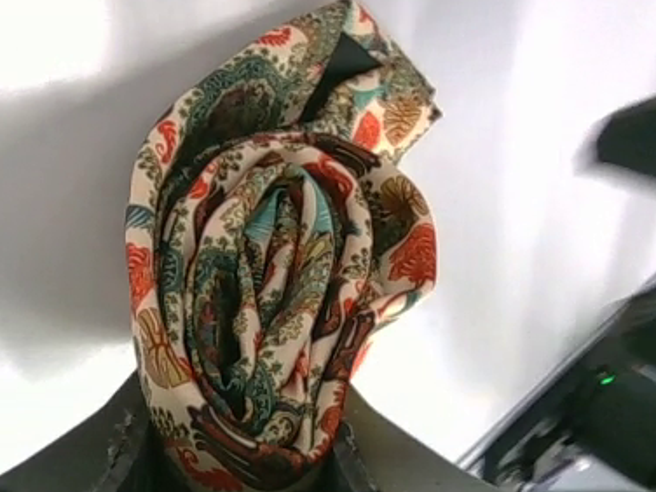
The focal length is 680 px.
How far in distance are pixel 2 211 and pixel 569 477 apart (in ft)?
1.43

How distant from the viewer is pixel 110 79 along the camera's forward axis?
14.2 cm

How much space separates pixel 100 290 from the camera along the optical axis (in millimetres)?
162

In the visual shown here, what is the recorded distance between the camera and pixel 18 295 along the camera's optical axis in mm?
146

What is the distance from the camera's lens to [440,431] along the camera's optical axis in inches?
13.75

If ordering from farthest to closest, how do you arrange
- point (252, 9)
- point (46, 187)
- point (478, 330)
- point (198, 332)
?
point (478, 330), point (252, 9), point (46, 187), point (198, 332)

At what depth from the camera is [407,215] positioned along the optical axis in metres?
0.14

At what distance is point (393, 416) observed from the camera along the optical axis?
1.001ft

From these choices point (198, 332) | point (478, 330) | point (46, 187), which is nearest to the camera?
point (198, 332)

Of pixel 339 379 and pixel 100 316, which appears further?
pixel 100 316

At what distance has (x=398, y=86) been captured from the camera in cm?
19.1

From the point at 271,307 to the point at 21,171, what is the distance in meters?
0.06

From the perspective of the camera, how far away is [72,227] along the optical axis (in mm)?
150

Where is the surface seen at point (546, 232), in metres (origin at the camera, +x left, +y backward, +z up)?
(-0.101, -0.334, 0.006)

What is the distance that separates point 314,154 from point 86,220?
56 millimetres

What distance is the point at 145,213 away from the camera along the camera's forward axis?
12.8 cm

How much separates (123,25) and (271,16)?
1.59 inches

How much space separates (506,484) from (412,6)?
324 millimetres

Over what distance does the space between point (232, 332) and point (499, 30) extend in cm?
16.3

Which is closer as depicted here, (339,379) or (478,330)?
(339,379)

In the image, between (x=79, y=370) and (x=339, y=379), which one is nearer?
(x=339, y=379)

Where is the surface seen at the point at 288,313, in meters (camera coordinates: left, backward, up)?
(0.007, -0.121, -0.012)

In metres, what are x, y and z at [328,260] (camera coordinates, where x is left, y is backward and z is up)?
(0.000, -0.127, -0.003)
